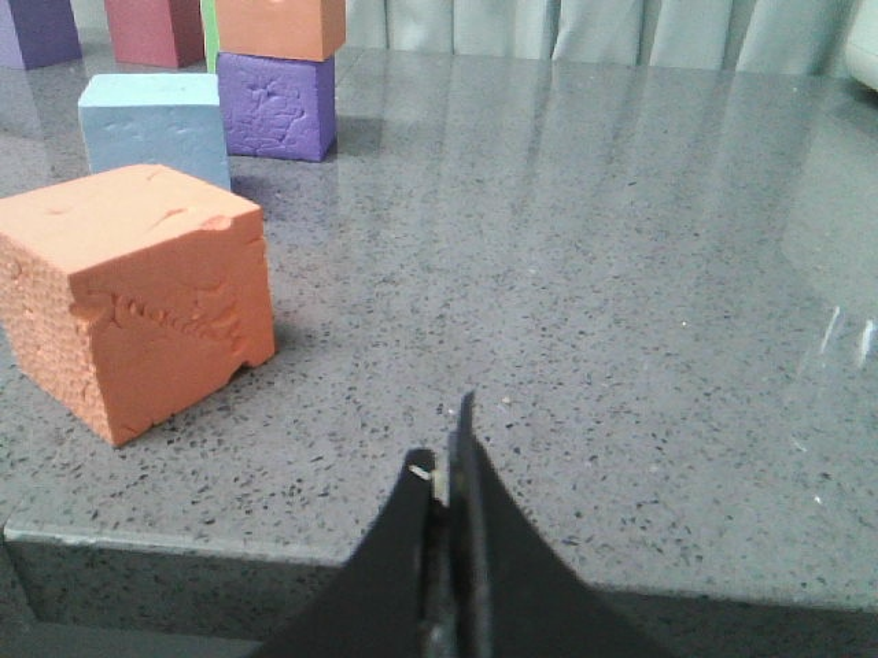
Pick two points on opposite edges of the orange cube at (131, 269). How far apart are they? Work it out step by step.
Real size ≈ 8.6 cm
Edges: (108, 172), (167, 417)
Size in the image = √((167 − 108)² + (417 − 172)²) = 252 px
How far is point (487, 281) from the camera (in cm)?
30.5
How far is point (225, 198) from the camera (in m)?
0.22
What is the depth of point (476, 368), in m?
0.25
